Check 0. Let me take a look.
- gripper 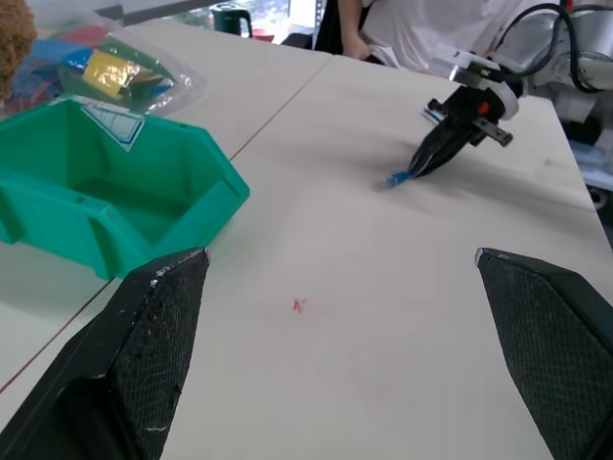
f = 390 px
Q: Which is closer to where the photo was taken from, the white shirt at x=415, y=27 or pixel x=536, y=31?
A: Going with pixel x=536, y=31.
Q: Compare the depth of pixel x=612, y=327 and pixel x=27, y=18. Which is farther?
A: That's pixel x=27, y=18.
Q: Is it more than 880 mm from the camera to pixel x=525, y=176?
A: no
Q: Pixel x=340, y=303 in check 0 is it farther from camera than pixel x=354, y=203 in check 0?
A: no
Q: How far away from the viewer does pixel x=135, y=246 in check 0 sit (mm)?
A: It's roughly 233 mm from the lens.
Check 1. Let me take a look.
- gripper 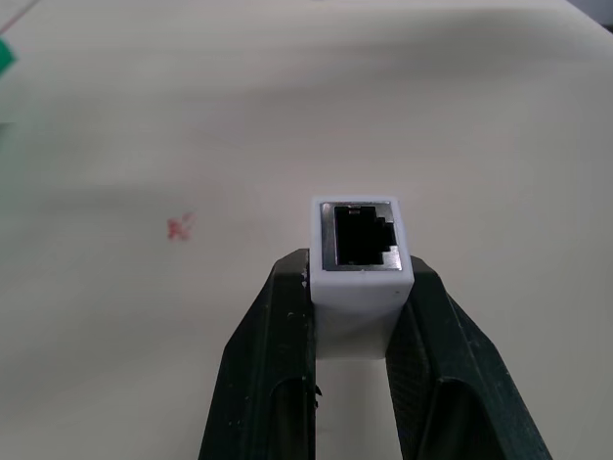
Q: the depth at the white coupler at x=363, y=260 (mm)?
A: Its depth is about 74 mm.
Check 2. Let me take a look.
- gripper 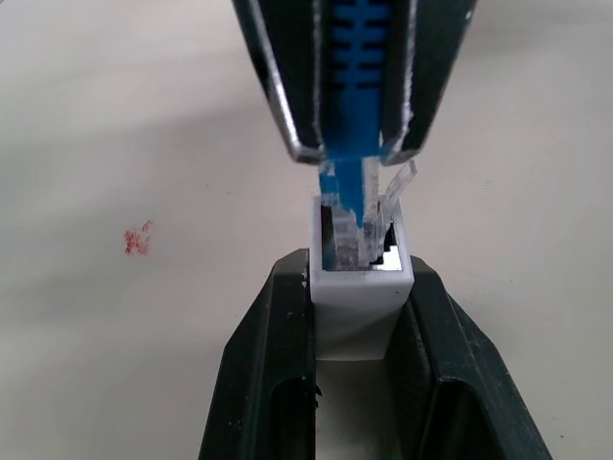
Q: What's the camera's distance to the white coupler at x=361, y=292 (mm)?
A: Its depth is about 68 mm.
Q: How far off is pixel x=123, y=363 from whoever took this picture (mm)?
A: Pixel x=123, y=363 sits about 96 mm away.
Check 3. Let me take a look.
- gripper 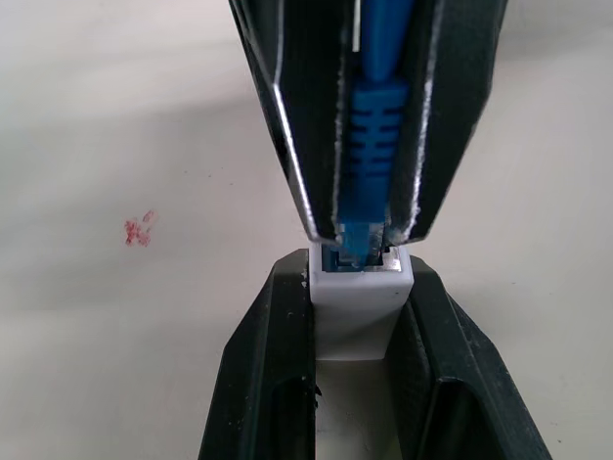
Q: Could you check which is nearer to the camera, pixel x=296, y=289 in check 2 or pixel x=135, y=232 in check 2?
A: Pixel x=296, y=289 in check 2, I think.
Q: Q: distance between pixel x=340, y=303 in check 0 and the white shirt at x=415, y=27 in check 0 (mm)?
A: Somewhere around 916 mm.
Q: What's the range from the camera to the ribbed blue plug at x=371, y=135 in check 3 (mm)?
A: The depth is 55 mm.
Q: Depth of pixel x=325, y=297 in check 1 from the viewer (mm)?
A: Roughly 71 mm.
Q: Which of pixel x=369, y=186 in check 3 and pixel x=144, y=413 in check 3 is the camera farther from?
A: Looks like pixel x=144, y=413 in check 3.
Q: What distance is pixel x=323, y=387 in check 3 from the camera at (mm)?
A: Around 88 mm.
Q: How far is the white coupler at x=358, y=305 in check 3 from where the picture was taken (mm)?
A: It's about 71 mm away.
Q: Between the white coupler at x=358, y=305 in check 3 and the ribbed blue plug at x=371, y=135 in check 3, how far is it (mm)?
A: Straight line: 32 mm.
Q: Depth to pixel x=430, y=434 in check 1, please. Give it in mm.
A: Approximately 64 mm.
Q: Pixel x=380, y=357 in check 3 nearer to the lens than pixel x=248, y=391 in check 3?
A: no
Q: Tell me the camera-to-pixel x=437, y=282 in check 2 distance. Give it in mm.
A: Its depth is about 75 mm.
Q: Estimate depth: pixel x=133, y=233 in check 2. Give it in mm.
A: Depth: 120 mm.
